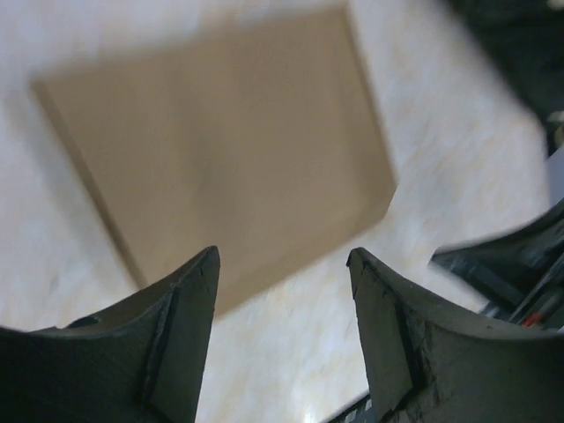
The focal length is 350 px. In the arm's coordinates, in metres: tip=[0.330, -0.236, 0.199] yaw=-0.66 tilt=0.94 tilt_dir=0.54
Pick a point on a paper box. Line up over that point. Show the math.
Paper box: pixel (230, 159)
Where the gripper would land: (200, 230)
Offset right in the picture ~ 0.028 m
Offset up in the picture ~ 0.067 m
Picture right, in the arm's axes = (cos(yaw), sin(yaw)) = (cos(-0.66), sin(-0.66)) = (0.790, -0.613)
Picture up, in the arm's axes = (-sin(yaw), cos(yaw)) = (0.613, 0.790)
Move = offset right * picture right + offset up * picture up = 0.028 * (0.790, -0.613) + 0.067 * (0.613, 0.790) = (0.063, 0.036) m
Goal = tip + move = (0.330, -0.236) + (0.063, 0.036) = (0.393, -0.200) m
Length of the move = sqrt(0.063**2 + 0.036**2) = 0.073 m
Already lined up (within 0.02 m)? 0.073 >= 0.02, so no
